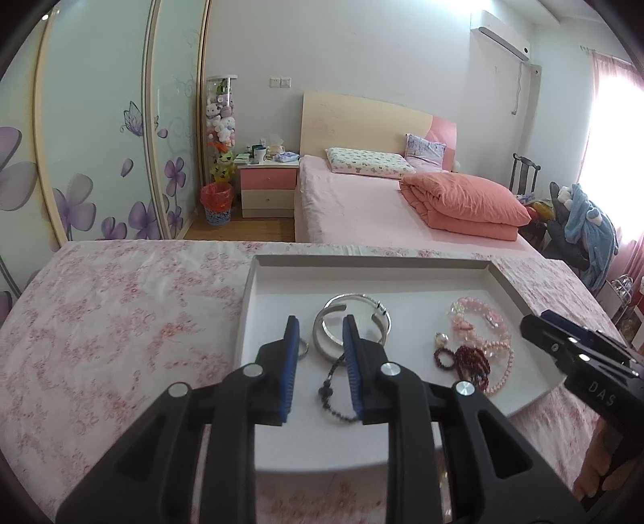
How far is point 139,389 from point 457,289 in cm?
37.4

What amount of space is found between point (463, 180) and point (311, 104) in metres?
1.346

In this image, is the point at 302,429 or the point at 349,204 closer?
the point at 302,429

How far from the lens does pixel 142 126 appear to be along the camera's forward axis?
932 mm

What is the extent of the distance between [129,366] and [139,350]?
0.021m

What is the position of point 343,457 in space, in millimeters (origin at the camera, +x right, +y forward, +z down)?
(15, 133, 136)

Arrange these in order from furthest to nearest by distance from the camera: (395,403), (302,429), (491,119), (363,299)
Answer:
(491,119) > (363,299) > (302,429) > (395,403)

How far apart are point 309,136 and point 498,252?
1.658 metres

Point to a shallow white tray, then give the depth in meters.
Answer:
(265, 290), 0.262 meters

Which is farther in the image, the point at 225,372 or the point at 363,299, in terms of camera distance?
the point at 363,299

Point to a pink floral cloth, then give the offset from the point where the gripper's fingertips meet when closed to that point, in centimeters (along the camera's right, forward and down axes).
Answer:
(120, 322), offset (-21.6, 6.5, 2.9)

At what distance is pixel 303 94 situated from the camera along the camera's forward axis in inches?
67.84

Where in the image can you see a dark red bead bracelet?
(469, 358)

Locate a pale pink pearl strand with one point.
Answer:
(504, 370)

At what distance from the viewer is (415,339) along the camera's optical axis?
0.741 feet

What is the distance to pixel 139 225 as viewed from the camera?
3.554 feet

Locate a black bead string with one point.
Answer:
(333, 398)

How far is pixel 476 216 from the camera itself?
1060mm

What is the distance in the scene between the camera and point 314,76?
163.8 centimetres

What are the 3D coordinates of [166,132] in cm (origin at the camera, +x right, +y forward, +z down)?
(-99.0, 118.6, -83.5)

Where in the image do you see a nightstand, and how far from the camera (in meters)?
(267, 189), 1.839 meters

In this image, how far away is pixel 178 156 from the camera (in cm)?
143.8

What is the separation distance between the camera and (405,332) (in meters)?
0.233
